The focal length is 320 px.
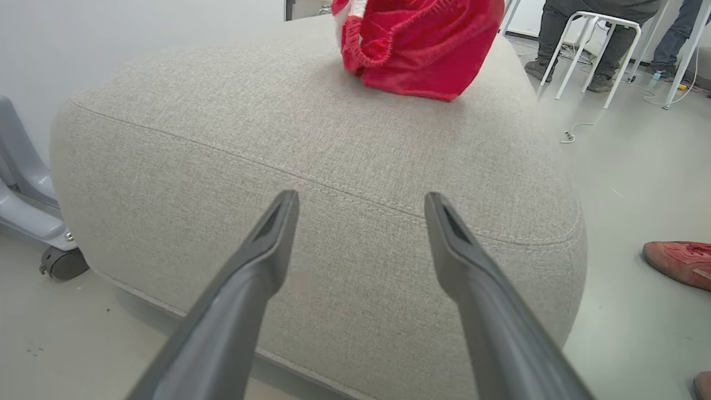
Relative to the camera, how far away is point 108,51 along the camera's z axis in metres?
0.604

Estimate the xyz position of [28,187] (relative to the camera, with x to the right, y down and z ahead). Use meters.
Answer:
(-0.565, -0.021, 0.515)

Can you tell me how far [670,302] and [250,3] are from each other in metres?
1.331

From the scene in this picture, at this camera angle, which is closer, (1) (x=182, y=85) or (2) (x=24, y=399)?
(1) (x=182, y=85)

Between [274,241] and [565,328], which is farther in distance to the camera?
[565,328]

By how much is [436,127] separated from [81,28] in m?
0.684

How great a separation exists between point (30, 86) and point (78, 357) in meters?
0.450

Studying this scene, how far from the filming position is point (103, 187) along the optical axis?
280 millimetres

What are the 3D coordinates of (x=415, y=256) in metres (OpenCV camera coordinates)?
(0.043, 0.039, 0.225)

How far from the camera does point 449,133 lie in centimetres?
27.7

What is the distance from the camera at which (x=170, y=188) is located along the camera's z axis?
25.8 centimetres

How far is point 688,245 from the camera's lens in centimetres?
66.9

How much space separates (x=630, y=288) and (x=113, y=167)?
872 millimetres

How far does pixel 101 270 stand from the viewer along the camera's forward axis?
0.369 meters

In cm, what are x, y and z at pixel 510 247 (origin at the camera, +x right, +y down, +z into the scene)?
(10.8, 3.3, 22.1)

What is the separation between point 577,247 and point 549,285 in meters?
0.041

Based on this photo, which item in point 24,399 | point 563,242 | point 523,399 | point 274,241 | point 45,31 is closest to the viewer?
point 523,399

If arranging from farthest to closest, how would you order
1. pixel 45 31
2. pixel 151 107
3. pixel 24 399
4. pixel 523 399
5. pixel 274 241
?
pixel 45 31
pixel 24 399
pixel 151 107
pixel 274 241
pixel 523 399

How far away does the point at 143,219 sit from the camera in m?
0.277

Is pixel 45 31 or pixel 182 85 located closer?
pixel 182 85

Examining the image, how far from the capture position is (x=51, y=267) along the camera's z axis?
0.458 meters

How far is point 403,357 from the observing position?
0.258 m

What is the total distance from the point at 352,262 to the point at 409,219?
52 millimetres
